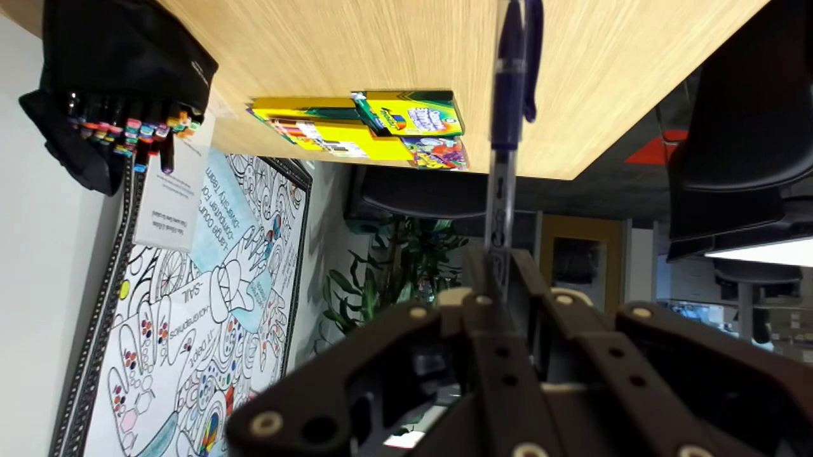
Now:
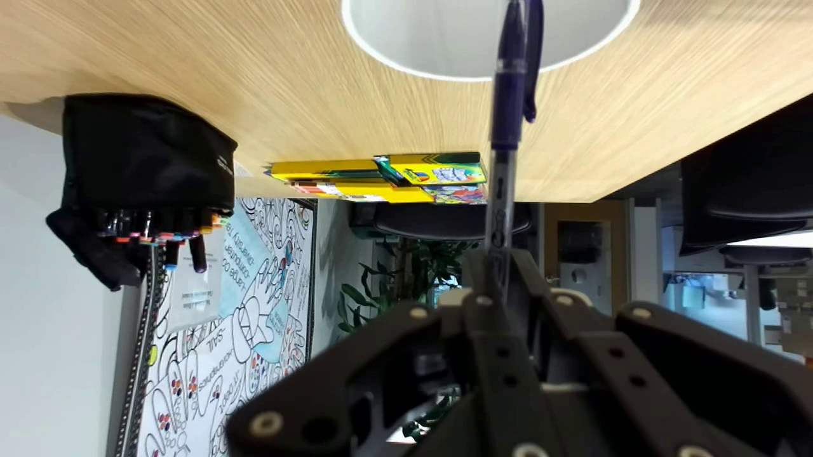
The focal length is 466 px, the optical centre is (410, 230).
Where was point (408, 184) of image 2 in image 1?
[387, 134]
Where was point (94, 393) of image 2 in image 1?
[60, 311]
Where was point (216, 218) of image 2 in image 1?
[185, 117]
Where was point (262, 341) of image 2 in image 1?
[240, 307]
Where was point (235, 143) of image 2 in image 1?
[215, 63]
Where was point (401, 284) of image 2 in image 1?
[389, 275]
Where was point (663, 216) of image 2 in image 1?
[660, 242]
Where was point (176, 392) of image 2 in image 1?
[146, 333]
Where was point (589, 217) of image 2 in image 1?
[586, 235]
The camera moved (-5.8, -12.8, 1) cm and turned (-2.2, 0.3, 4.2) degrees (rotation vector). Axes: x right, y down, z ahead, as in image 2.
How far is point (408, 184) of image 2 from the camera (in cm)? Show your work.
Same point in image 1: (387, 134)
Lens distortion: small
With the camera's turn undone = (387, 134) rotated by (2.2, -0.3, -4.2) degrees = (377, 117)
Shift in y = 117 − 184 = -67 px
Pixels from centre = 117 − 230 = -113 px
Depth = (focal length × move down − pixels from centre × move ahead) ÷ shift = (466 × (-12.8) − (-113) × 1) ÷ (-67) = (-5964.8 − (-113)) ÷ (-67) = -5851.8 ÷ (-67) = 87.3 cm
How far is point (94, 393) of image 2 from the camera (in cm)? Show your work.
Same point in image 1: (60, 311)
Lens distortion: small
With the camera's turn undone = (60, 311) rotated by (2.2, -0.3, -4.2) degrees = (65, 318)
Shift in y = 318 − 393 = -75 px
Pixels from centre = 318 − 230 = 88 px
Depth = (focal length × move down − pixels from centre × move ahead) ÷ shift = (466 × (-12.8) − 88 × 1) ÷ (-75) = (-5964.8 − 88) ÷ (-75) = -6052.8 ÷ (-75) = 80.7 cm
